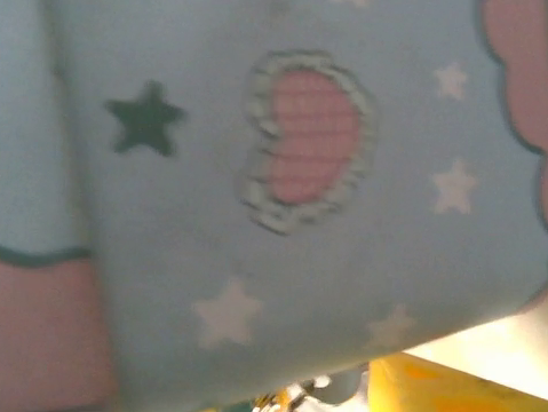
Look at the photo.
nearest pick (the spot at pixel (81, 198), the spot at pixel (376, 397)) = The spot at pixel (81, 198)
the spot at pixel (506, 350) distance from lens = 10 cm
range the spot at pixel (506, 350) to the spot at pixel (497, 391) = 4 cm
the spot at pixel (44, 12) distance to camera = 4 cm
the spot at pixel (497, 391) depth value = 7 cm
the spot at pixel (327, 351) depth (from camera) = 6 cm
